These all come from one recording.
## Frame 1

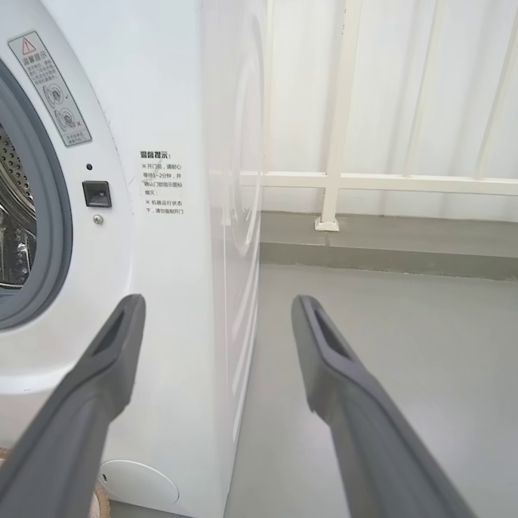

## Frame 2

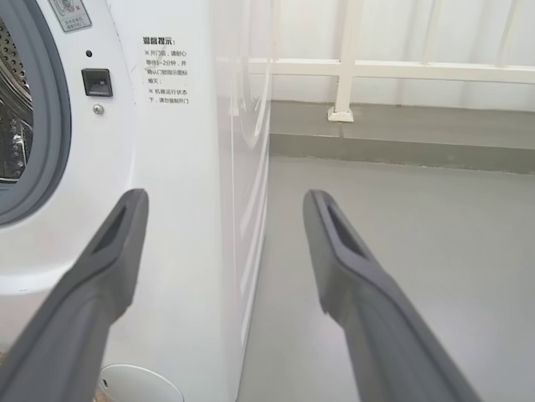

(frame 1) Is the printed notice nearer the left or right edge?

left

